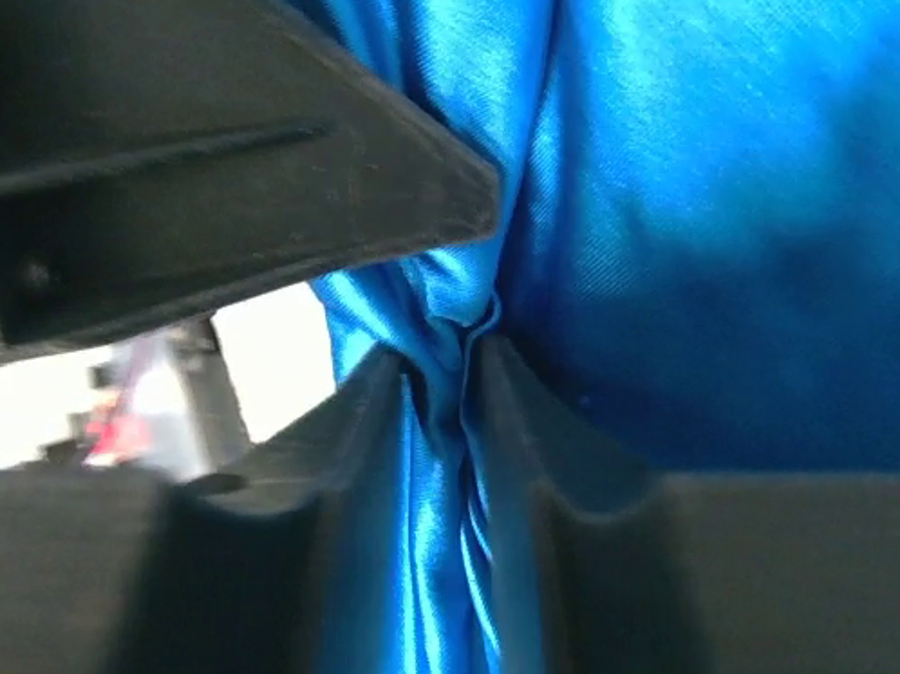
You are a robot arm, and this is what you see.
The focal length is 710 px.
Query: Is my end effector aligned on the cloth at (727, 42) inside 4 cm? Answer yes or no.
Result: No
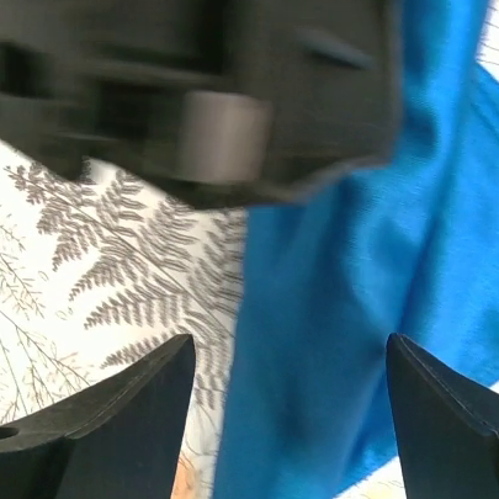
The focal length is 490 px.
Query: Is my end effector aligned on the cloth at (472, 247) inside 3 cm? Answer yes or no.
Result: No
